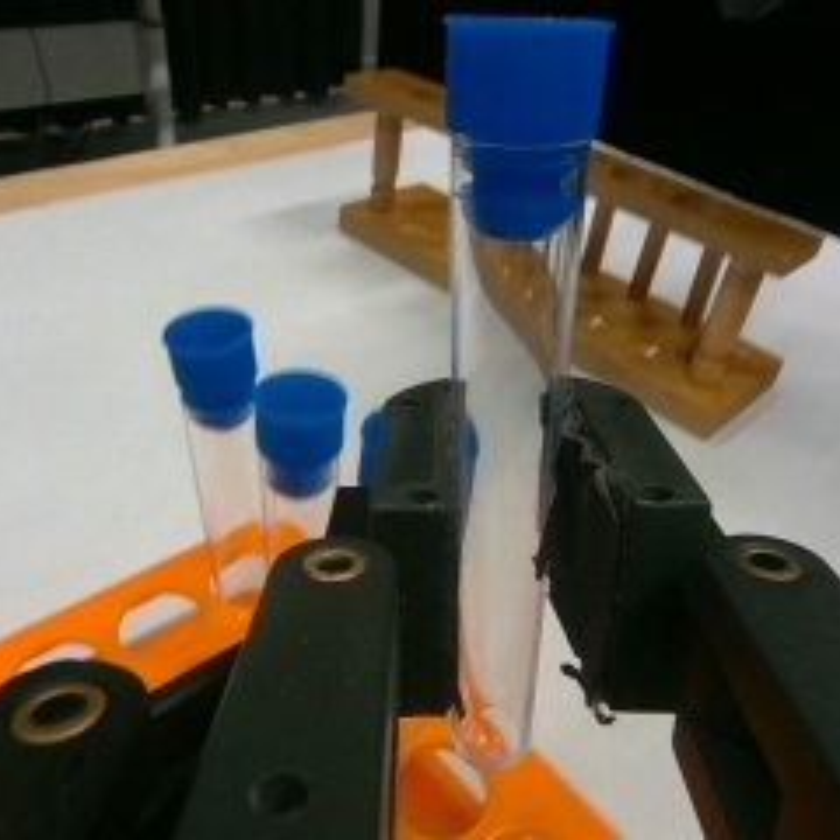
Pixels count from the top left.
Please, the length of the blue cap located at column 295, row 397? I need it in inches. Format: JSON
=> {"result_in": 0.9}
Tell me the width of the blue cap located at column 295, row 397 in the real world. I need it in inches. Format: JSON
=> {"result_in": 0.6}
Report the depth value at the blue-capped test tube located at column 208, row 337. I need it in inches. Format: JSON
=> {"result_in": 5.5}
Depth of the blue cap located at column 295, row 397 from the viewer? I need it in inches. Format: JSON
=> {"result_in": 5.2}
